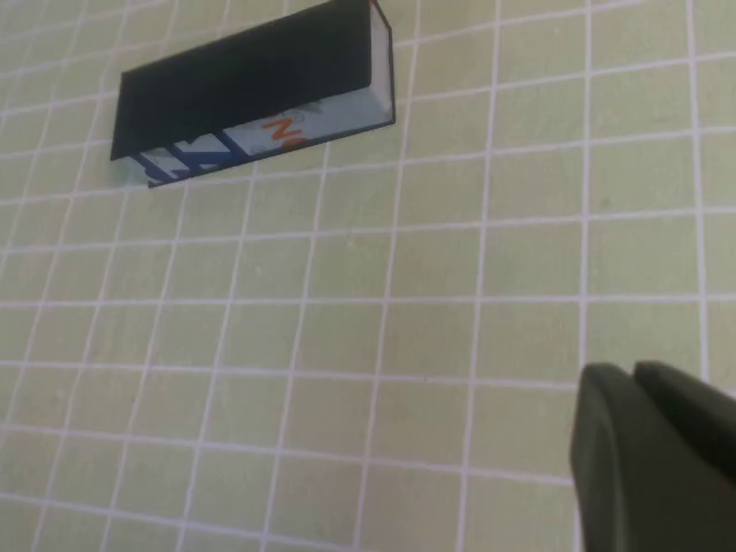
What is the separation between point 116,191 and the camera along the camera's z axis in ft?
1.498

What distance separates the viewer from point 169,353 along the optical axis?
0.394m

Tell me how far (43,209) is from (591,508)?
0.457 metres

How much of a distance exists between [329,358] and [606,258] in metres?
0.141

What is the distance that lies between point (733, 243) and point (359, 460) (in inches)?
7.48

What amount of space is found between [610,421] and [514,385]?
21.9cm

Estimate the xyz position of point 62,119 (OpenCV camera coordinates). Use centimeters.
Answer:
(-21.7, -12.3, 50.5)

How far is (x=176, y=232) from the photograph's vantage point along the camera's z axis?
0.424m

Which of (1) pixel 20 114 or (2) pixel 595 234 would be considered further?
(1) pixel 20 114

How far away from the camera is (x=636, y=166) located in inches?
12.83

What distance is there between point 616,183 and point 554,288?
58 millimetres

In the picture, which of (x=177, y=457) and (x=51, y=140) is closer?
(x=177, y=457)

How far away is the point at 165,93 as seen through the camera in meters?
0.414

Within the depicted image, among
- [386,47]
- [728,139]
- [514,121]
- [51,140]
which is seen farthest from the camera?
[51,140]

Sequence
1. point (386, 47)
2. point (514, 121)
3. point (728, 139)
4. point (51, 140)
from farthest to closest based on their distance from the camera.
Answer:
point (51, 140)
point (386, 47)
point (514, 121)
point (728, 139)

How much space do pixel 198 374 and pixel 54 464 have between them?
10.2cm

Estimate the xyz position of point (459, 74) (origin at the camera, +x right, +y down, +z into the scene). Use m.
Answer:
(0.051, -0.119, 0.385)

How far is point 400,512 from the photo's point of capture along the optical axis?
31.4cm

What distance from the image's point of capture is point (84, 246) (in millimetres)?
450

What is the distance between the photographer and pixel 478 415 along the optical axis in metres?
0.314

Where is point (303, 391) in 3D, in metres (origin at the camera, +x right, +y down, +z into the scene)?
(-0.032, 0.051, 0.353)

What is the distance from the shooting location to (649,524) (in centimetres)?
7.0

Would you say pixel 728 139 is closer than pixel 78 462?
Yes
